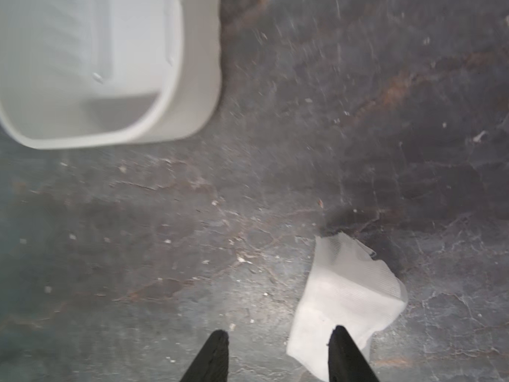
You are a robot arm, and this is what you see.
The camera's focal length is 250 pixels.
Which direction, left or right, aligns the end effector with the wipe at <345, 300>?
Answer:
Right, as far as I can tell.
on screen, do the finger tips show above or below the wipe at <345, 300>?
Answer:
The finger tips appear below the wipe at <345, 300> in the frame.
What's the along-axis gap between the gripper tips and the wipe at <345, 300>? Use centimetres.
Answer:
About 4.3 cm, forward only.
